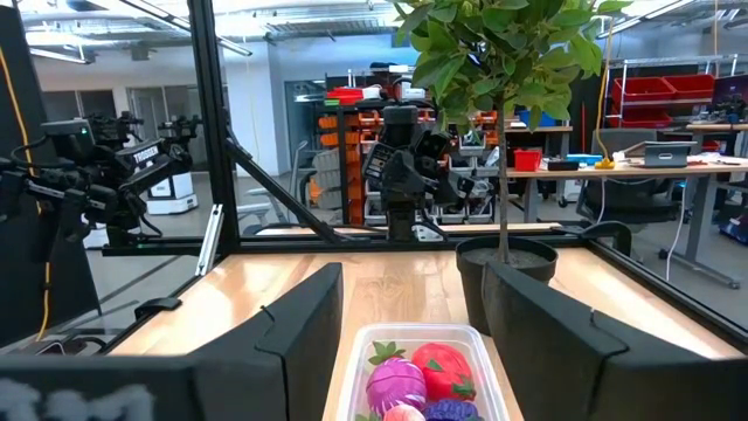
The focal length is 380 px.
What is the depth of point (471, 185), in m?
0.669
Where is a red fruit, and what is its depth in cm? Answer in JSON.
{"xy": [437, 358], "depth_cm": 35.1}
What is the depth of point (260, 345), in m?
0.060
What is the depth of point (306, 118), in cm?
487.4
